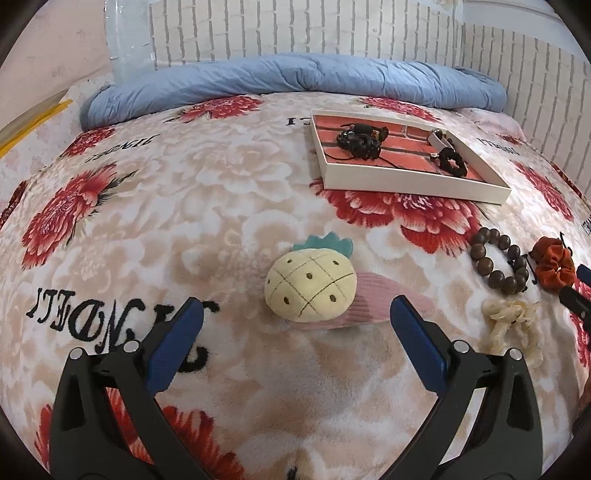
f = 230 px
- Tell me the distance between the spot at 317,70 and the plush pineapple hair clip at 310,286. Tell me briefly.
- Around 31.6in, point to point.
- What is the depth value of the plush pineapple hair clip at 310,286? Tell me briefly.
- It's about 5.1in away.
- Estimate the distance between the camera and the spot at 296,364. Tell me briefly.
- Estimated at 5.1in.
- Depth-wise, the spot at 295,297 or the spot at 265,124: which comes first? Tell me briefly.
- The spot at 295,297 is closest.
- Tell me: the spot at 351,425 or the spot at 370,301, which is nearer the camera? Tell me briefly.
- Looks like the spot at 351,425.
